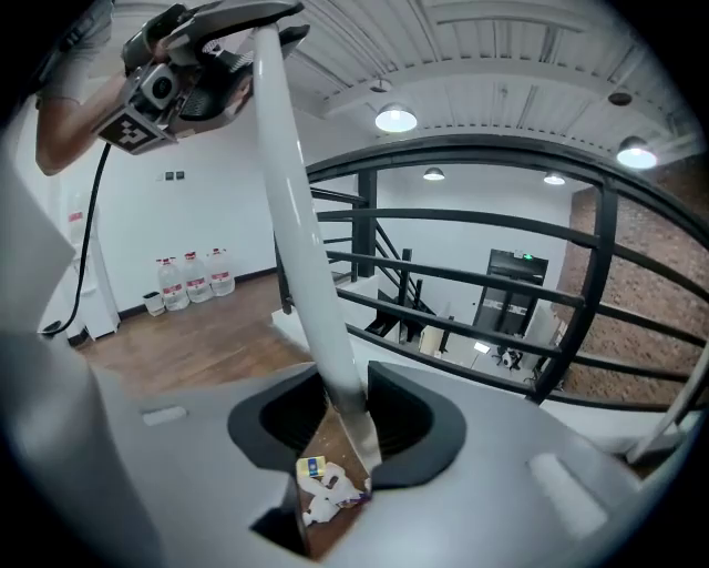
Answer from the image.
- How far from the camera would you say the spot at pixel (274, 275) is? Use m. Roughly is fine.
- 2.38 m
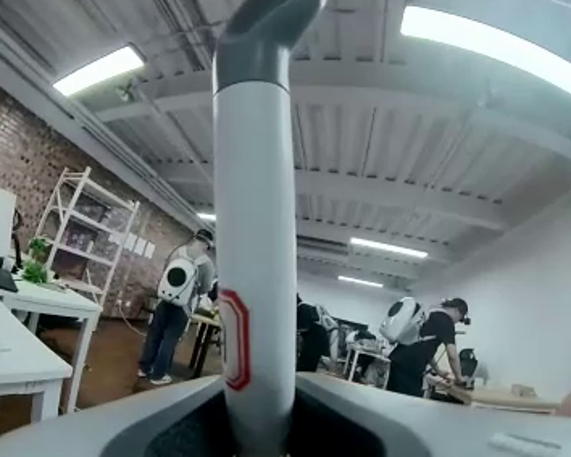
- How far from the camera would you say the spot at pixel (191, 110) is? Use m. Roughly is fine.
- 2.75 m
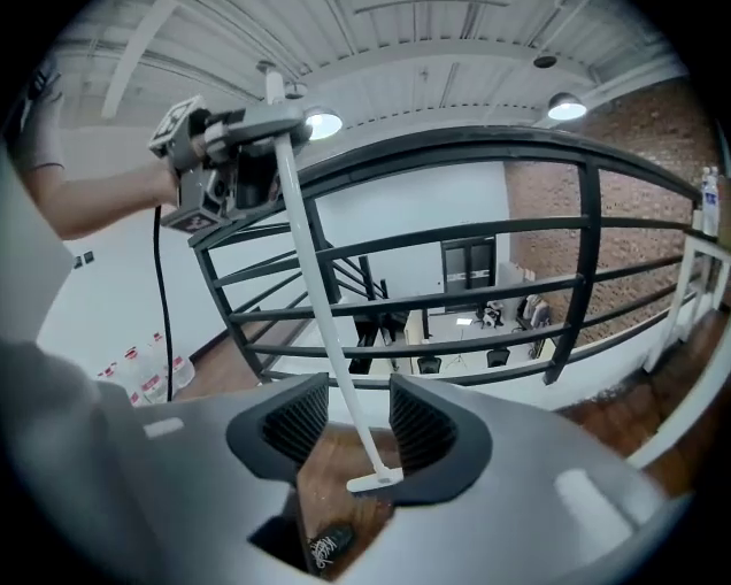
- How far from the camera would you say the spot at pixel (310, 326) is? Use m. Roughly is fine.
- 1.50 m
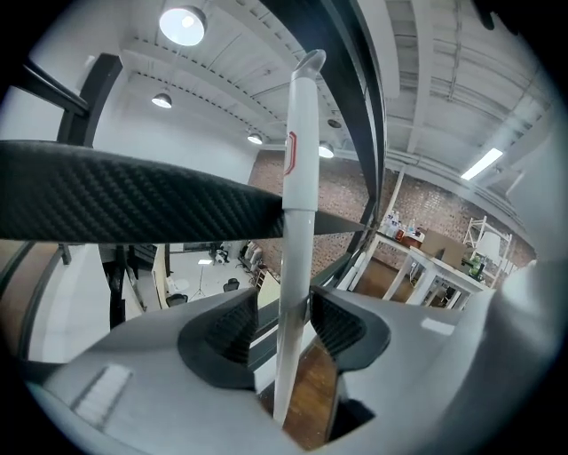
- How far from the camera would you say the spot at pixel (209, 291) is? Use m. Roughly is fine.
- 3.80 m
